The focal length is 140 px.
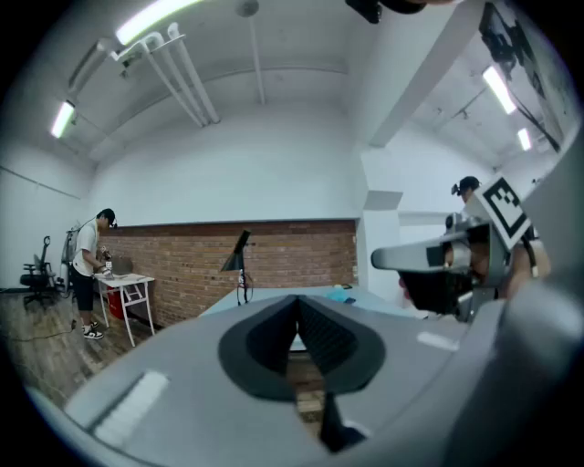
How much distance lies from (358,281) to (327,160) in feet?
4.302

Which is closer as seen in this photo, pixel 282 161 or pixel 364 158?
pixel 364 158

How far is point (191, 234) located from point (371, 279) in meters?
1.905

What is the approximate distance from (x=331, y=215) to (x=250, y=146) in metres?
1.134

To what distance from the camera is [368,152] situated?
111.3 cm

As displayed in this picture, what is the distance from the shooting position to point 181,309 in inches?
49.10

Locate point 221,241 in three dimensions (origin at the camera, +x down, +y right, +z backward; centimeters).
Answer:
(10.2, -74.2, -133.8)

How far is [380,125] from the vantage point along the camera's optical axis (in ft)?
2.938

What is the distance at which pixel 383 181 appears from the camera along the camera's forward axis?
1.075 m

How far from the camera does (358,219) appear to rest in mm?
1304

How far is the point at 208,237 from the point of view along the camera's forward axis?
4.386 ft

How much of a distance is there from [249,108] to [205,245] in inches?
70.24

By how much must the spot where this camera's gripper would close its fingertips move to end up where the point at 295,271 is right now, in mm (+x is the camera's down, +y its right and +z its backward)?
(341, 18, -1214)

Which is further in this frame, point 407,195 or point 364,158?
point 407,195

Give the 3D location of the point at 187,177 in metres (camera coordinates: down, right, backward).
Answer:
(-0.610, -1.181, -1.270)

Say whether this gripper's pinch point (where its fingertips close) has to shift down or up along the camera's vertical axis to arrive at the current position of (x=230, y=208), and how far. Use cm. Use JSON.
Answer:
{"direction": "up", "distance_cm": 27.5}

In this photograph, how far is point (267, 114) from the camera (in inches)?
54.35

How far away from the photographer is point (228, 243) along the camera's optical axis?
1.339 meters

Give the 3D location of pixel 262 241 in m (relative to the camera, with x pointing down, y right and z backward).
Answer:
(0.098, -0.301, -1.350)

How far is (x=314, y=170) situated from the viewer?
4.286 feet

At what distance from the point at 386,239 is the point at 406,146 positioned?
1387mm

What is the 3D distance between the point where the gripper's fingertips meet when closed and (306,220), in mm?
1252

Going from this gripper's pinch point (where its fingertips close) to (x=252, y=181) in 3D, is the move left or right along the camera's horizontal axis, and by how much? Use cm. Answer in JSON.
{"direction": "left", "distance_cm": 40.3}

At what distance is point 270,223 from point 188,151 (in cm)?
137.9

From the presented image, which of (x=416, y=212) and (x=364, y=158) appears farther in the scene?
(x=416, y=212)
